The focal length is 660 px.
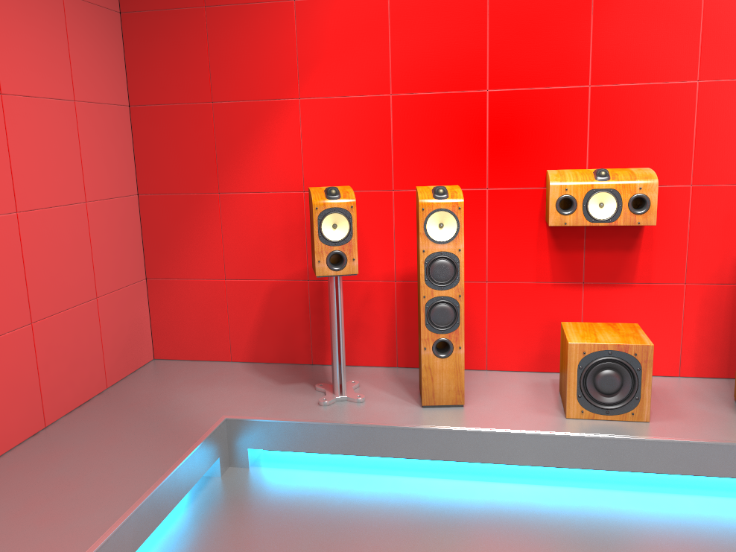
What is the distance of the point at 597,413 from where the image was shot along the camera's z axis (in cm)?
296

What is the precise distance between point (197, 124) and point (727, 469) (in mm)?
3098

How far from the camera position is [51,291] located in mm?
3114

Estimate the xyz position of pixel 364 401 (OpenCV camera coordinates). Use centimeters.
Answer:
(-2, 62, 327)

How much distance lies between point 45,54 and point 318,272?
5.28 feet

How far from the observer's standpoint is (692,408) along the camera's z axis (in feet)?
10.0

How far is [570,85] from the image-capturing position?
328 centimetres

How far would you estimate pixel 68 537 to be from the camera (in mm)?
2196

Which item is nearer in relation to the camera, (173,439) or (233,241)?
(173,439)

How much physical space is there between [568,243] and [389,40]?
1406mm

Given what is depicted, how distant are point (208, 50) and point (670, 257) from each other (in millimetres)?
2672

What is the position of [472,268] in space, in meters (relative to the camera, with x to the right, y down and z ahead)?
(0.56, -0.04, 3.56)

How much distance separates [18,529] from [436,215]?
2.02 meters

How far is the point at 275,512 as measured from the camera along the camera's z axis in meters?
2.77

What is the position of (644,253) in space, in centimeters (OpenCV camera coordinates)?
(141, -11, 337)

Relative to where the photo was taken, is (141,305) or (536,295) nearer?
(536,295)

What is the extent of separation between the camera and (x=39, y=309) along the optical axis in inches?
119

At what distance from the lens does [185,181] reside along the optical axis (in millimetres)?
3772

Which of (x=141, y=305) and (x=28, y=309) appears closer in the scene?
(x=28, y=309)

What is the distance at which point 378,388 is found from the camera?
3.44 meters

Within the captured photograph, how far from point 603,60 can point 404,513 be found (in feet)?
7.63

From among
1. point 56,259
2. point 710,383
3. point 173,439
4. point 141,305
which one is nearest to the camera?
point 173,439

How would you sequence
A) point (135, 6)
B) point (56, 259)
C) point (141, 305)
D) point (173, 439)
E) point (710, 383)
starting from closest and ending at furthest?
1. point (173, 439)
2. point (56, 259)
3. point (710, 383)
4. point (135, 6)
5. point (141, 305)
